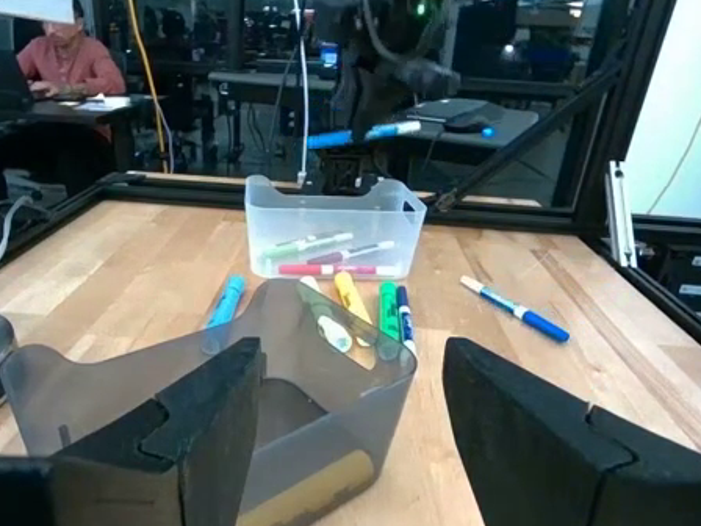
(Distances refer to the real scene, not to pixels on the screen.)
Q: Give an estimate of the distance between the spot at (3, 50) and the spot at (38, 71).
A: Roughly 749 mm
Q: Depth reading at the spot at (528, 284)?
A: Roughly 598 mm
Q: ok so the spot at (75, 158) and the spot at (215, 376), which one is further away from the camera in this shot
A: The spot at (75, 158)
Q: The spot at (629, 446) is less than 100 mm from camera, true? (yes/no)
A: Yes
